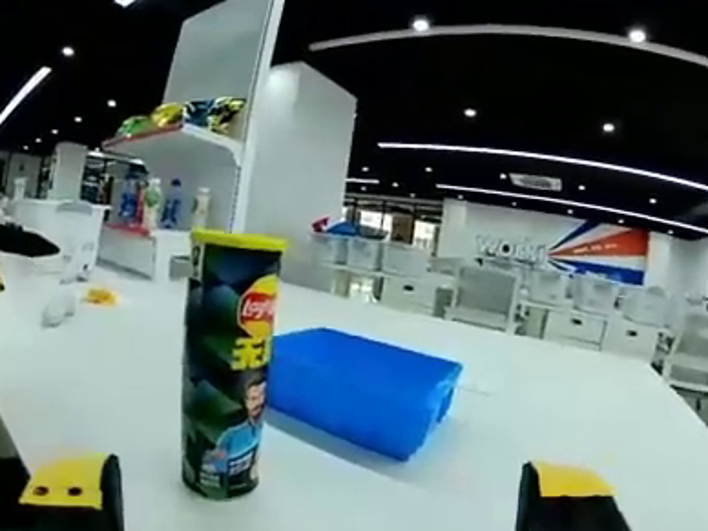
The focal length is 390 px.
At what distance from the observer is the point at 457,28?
2537mm

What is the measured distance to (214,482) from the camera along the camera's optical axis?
250 millimetres

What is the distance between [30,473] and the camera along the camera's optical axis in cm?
19.3

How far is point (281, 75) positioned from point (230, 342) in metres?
3.451

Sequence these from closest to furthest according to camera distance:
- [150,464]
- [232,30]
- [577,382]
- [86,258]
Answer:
[150,464] < [577,382] < [86,258] < [232,30]

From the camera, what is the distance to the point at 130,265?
120.8cm

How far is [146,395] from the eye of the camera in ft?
1.310

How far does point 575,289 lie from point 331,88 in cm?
292.9

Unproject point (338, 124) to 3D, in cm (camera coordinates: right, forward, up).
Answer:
(-14.2, 386.4, 148.1)

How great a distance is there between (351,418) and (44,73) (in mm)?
5212

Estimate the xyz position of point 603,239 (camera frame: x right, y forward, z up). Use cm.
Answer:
(410.0, 534.5, 44.7)

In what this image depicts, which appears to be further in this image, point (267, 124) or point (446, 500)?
point (267, 124)

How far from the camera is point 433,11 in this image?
2573 mm

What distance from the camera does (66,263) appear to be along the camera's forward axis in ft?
3.183

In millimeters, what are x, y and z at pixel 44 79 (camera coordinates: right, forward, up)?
(-3873, 3296, 2482)

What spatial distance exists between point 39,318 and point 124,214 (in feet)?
2.752

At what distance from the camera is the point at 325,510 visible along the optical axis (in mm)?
265

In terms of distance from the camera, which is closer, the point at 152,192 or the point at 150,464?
the point at 150,464

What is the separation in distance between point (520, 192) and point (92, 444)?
6.227 m

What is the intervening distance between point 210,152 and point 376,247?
1.764m

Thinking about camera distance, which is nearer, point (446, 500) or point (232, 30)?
point (446, 500)

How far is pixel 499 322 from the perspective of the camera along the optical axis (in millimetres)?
2398

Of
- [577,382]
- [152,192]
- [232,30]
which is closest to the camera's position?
[577,382]
